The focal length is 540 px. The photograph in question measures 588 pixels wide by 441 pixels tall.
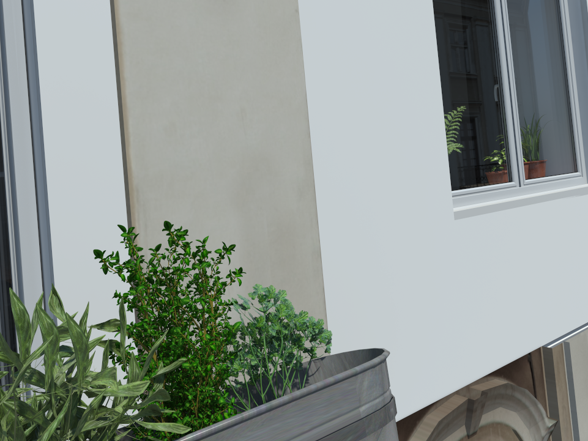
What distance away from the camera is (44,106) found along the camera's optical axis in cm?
141

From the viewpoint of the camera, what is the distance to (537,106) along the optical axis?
3146mm

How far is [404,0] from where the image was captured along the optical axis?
2.24 metres

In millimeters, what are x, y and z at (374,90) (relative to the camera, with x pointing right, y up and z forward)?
(328, 527, 2139)

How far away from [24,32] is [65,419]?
137 centimetres

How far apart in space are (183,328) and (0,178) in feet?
18.9

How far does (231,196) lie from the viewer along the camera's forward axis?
1.65 metres

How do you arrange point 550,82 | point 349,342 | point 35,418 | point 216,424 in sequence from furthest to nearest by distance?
1. point 550,82
2. point 349,342
3. point 216,424
4. point 35,418

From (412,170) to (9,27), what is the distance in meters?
1.56

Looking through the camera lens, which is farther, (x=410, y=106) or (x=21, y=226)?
(x=410, y=106)

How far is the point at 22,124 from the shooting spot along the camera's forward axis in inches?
58.5

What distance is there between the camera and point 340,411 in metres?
0.61

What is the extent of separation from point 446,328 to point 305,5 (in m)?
1.49

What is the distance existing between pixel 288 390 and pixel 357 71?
1575mm

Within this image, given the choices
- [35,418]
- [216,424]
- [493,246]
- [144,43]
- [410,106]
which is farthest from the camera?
[493,246]

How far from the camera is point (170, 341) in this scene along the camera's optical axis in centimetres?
58

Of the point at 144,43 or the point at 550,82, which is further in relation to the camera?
the point at 550,82

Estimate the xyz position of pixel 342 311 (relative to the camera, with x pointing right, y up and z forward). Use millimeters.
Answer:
(179, -331, 2044)

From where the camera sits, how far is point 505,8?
293cm

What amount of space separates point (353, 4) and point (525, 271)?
164cm

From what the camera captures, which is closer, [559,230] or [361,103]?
[361,103]

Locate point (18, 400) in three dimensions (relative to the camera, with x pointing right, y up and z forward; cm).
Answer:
(-21, -14, 43)

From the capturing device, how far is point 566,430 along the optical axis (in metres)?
2.89
